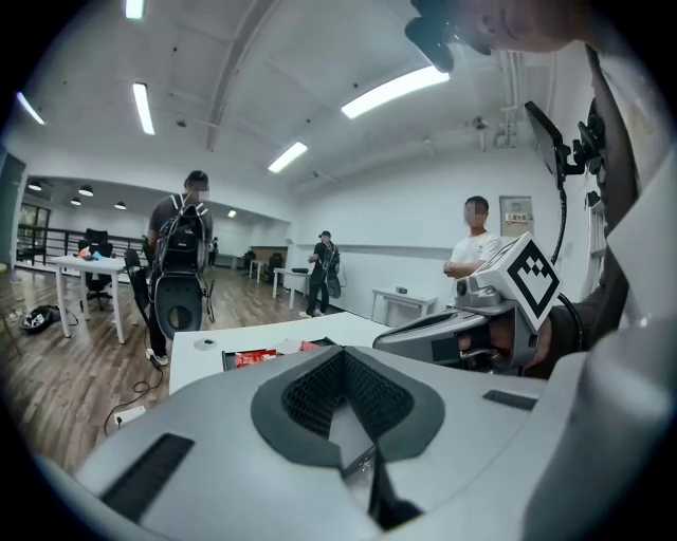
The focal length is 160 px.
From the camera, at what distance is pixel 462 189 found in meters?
1.825

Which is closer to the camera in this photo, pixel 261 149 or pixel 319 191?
pixel 261 149

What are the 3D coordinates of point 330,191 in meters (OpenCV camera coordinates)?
(-0.232, -1.841, 3.629)

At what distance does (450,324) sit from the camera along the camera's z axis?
11.5 cm

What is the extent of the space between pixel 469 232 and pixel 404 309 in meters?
1.467

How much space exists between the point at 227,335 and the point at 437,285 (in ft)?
8.026

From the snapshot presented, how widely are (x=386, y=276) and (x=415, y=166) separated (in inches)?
77.70

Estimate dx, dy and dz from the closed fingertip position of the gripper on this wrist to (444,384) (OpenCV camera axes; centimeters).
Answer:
(3.5, -0.5, -6.0)

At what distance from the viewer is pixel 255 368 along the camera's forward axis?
65 millimetres

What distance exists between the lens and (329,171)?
336.4 cm

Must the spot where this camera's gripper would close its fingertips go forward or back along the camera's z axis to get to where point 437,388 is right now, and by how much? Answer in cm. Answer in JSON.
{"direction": "back", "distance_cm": 6.1}

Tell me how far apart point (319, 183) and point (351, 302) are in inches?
122.82

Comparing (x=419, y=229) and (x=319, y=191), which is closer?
(x=419, y=229)

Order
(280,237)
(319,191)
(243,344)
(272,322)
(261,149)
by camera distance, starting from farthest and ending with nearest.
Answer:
(280,237) → (319,191) → (261,149) → (272,322) → (243,344)

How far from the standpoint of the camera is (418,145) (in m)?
2.158

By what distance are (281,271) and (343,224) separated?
1.690 metres

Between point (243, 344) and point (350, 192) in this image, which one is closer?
point (243, 344)

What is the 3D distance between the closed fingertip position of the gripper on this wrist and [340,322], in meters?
0.646

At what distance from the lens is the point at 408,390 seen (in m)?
0.050

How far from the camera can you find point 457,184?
1.871 metres

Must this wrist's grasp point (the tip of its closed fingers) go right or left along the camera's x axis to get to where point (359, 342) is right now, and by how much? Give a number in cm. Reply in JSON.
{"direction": "right", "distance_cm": 6.0}

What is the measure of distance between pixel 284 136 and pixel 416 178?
8.437ft

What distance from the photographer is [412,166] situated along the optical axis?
2.343 meters

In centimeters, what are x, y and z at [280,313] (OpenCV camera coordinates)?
(-107.5, 82.5, 273.9)

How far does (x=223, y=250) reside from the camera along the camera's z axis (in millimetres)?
4665

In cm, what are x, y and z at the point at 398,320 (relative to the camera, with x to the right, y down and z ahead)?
(94.7, 86.3, 245.1)

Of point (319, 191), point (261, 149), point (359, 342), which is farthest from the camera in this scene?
point (319, 191)
